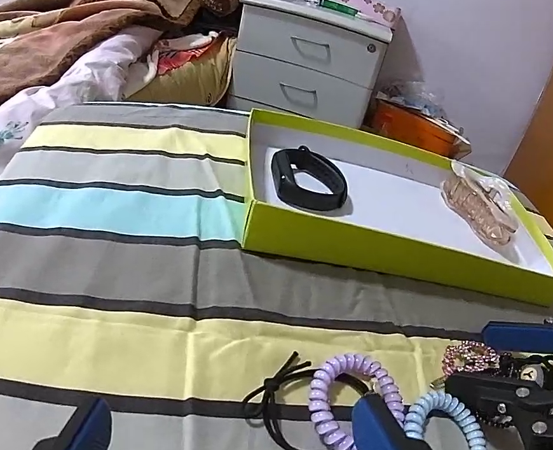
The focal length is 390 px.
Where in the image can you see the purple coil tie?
(347, 405)

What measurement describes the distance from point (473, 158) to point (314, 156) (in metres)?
1.38

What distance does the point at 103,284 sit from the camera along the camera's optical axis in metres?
0.18

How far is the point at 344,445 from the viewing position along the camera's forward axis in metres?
0.14

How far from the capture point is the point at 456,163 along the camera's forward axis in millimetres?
342

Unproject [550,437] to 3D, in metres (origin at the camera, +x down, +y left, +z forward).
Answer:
(0.075, -0.112, 0.110)

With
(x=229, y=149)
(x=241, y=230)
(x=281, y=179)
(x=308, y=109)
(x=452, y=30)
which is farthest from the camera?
(x=452, y=30)

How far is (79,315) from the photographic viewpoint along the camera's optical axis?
0.544 feet

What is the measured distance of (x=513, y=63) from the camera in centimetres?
118.3

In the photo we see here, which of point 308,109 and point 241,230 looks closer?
point 241,230

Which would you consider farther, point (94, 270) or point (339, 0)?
point (339, 0)

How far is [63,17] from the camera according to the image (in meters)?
0.81

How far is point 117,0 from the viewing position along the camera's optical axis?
2.747 ft

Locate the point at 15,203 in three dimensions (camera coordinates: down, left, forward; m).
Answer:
(-0.021, 0.170, 0.217)

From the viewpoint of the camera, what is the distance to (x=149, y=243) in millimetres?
216

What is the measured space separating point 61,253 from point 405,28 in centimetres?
143.1

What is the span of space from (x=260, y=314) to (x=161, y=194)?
0.11 meters

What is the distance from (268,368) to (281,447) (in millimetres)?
39
